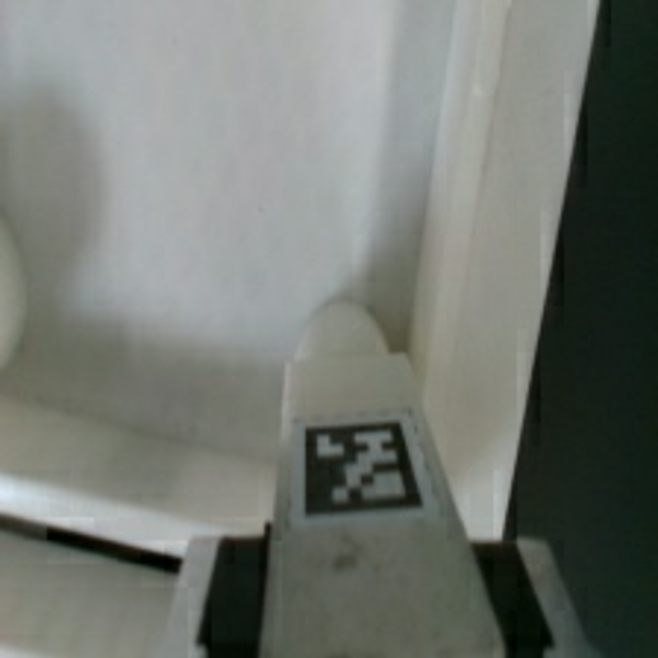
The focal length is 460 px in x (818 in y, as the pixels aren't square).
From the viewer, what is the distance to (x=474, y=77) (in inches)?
4.30

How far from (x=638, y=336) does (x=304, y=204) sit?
4.38 inches

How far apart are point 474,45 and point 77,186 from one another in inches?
4.36

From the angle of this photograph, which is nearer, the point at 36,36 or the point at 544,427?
the point at 36,36

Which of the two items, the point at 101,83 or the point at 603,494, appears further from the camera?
the point at 603,494

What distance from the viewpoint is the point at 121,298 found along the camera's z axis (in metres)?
0.140

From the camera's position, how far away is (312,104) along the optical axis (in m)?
0.133

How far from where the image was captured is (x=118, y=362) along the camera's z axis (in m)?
0.143

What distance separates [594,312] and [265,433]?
0.353 ft

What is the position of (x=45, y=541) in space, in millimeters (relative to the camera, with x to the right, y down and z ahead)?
(-92, 39, 149)

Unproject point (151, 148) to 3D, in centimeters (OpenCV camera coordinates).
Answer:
(-5.2, -2.8, 13.3)

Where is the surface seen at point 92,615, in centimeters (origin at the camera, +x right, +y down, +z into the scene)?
(-7.2, 4.9, 13.9)

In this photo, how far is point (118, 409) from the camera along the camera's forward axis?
0.476 feet

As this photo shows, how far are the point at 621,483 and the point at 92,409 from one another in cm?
17.5

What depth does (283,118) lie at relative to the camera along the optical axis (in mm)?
134

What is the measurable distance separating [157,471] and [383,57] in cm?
9.6

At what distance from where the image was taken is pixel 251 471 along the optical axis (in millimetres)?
146

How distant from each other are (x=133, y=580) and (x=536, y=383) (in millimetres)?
134

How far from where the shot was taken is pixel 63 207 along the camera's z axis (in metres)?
0.135

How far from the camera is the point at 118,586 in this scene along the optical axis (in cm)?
14.5
